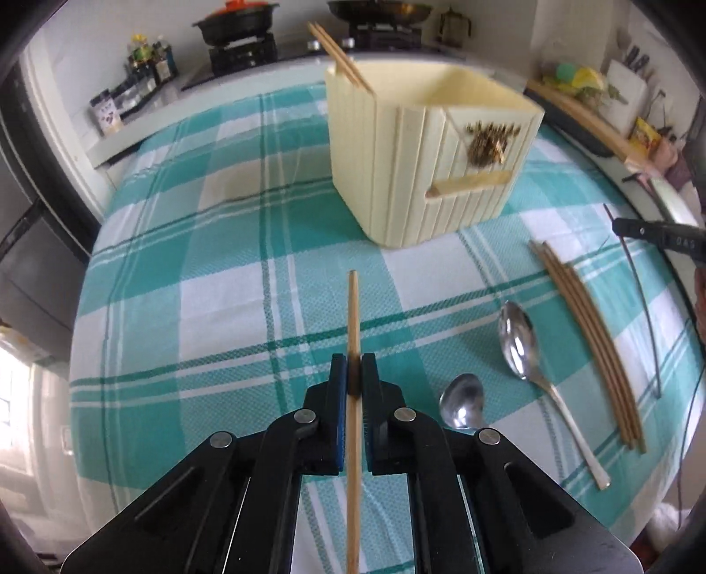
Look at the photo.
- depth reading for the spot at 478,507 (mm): 43
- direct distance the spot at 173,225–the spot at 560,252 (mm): 420
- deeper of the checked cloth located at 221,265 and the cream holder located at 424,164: checked cloth
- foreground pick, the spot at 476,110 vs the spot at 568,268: spot at 476,110
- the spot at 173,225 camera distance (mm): 249
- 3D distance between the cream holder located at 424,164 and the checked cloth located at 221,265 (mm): 181
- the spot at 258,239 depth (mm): 232
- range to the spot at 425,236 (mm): 220
